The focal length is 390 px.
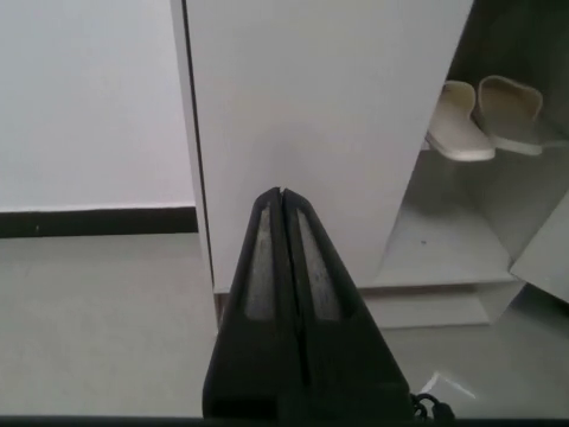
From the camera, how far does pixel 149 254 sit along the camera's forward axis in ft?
2.564

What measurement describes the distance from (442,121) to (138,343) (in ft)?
1.899

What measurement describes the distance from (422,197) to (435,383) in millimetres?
320

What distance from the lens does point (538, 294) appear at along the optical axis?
2.599 feet

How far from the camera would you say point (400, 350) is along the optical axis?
0.679 m

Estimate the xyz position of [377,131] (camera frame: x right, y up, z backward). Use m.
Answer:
(0.094, 0.084, -0.410)

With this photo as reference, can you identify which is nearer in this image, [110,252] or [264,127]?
[264,127]

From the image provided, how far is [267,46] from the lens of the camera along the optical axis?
1.092 ft

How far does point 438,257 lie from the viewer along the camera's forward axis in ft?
2.133

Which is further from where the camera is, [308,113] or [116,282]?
[116,282]

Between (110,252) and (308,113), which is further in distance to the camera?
(110,252)

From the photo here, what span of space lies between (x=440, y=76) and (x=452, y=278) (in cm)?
35.3

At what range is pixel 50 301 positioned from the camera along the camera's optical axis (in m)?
0.687

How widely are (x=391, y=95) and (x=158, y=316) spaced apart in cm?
53.6

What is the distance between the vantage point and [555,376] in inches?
26.72

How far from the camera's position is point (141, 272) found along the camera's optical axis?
0.749 meters

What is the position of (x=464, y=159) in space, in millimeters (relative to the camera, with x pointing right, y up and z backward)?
(207, 63, -474)
